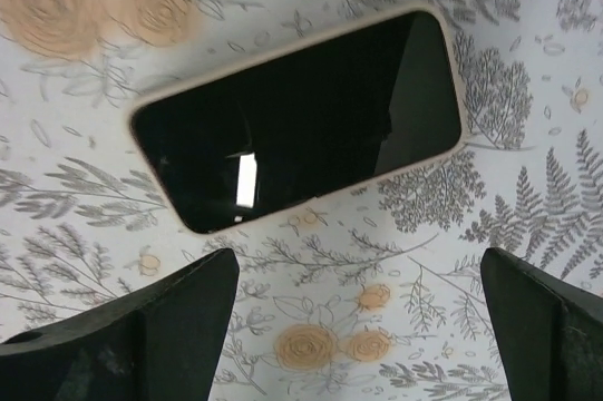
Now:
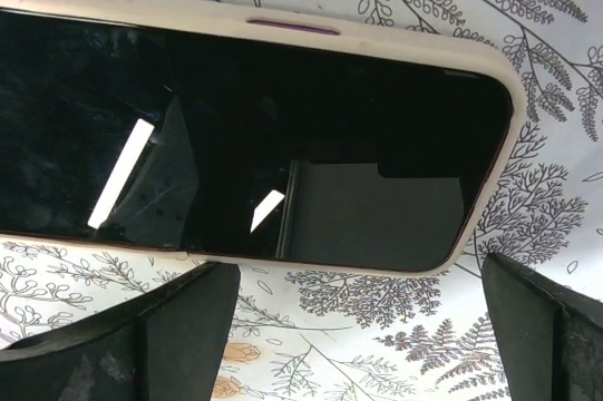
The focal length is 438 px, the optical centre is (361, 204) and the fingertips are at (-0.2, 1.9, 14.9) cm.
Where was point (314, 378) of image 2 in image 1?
[437, 301]
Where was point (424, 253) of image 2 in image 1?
[447, 134]
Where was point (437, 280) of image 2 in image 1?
[471, 163]
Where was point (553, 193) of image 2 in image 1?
[499, 66]
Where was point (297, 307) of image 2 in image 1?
[396, 231]
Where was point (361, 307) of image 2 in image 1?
[436, 211]
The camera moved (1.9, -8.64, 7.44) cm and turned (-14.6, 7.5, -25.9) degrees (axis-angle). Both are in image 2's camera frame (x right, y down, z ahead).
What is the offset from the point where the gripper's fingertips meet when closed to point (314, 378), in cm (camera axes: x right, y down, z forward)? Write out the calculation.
Match in image 1: (437, 301)
Lens distortion: small
With the camera's turn undone = (437, 301) rotated by (14.6, -7.5, 25.9) degrees = (356, 201)
Shift in y = 201 - 378 = -177 px
Pixels from centre = 201 - 204 = -3 px
Depth = (focal length × move down - pixels from centre × move ahead) / shift = (438 × (-8.64) - (-3) × 7.44) / (-177) = (-3784.32 - (-22.32)) / (-177) = -3762 / (-177) = 21.3 cm
Right of the camera = (x - centre x) × depth / focal length = (314 - 361) × 21.3 / 438 = -2.3 cm
Down from the camera = (y - centre y) × depth / focal length = (378 - 204) × 21.3 / 438 = 8.5 cm
Offset = (right, down, depth) - fingertips = (-2.3, 8.5, 21.3) - (-0.2, 1.9, 14.9) = (-2.1, 6.6, 6.4) cm
Would the fingertips close on that exact spot? no
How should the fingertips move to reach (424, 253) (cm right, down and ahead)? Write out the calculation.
Match in image 1: (447, 134)
Lens distortion: small
With the camera's turn undone = (447, 134) rotated by (14.6, -7.5, 25.9) degrees = (442, 54)
Shift in y = 54 - 253 = -199 px
Pixels from centre = 54 - 204 = -150 px
Depth = (focal length × move down - pixels from centre × move ahead) / shift = (438 × (-8.64) - (-150) × 7.44) / (-199) = (-3784.32 - (-1116)) / (-199) = -2668.32 / (-199) = 13.4 cm
Right of the camera = (x - centre x) × depth / focal length = (424 - 361) × 13.4 / 438 = 1.9 cm
Down from the camera = (y - centre y) × depth / focal length = (253 - 204) × 13.4 / 438 = 1.5 cm
Offset = (right, down, depth) - fingertips = (1.9, 1.5, 13.4) - (-0.2, 1.9, 14.9) = (2.1, -0.4, -1.5) cm
Would the fingertips close on that exact spot? maybe
